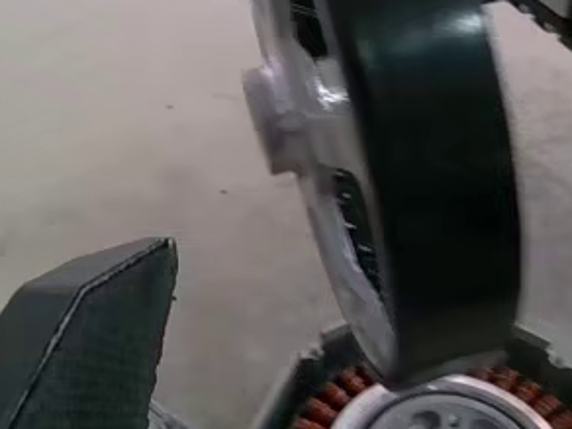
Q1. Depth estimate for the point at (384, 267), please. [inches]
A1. 3.7

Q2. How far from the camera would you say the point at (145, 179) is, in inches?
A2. 11.1

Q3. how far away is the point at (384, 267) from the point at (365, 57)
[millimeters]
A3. 26

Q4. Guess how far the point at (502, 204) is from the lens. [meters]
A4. 0.089

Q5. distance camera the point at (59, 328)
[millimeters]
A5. 73

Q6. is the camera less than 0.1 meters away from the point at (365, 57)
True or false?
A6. True

